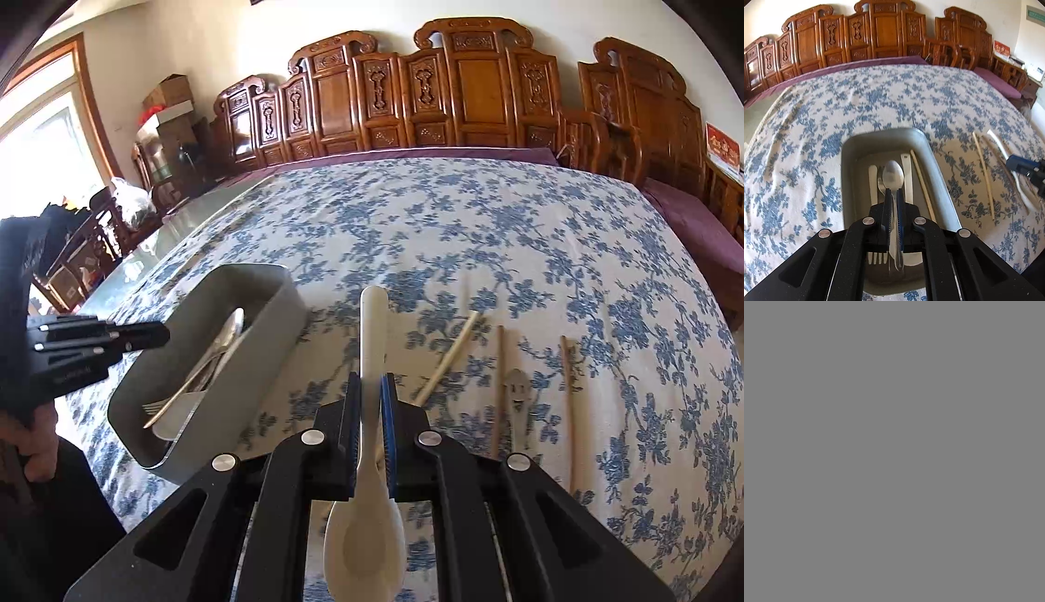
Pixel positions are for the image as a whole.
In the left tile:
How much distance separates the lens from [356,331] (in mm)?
249

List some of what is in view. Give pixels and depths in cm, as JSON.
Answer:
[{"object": "tray", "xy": [260, 371], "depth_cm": 21.1}, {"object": "white spoon", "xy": [373, 324], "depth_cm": 12.8}, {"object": "pale chopstick", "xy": [449, 357], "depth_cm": 20.7}, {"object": "small smiley spoon", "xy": [517, 389], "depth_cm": 17.7}, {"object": "metal spoon", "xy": [233, 326], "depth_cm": 26.5}]

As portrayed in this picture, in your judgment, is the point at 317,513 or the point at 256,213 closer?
the point at 317,513

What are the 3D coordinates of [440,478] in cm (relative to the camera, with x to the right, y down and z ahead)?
(1.8, 4.3, 6.3)

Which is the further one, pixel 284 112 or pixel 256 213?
pixel 284 112

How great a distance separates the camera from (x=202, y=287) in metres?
0.271

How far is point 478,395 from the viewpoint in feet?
0.598

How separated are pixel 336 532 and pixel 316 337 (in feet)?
0.590

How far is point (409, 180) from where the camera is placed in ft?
1.596

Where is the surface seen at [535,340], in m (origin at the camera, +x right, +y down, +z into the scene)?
(0.131, 0.022, 0.201)

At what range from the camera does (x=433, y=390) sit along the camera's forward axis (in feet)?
0.634

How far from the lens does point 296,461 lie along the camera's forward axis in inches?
2.68

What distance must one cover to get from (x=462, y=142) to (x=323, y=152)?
0.714m

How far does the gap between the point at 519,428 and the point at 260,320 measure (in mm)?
197

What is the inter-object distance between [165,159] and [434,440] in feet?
7.170

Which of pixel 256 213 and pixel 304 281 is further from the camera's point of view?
pixel 256 213

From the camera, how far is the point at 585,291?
222mm

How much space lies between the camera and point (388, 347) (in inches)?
9.04
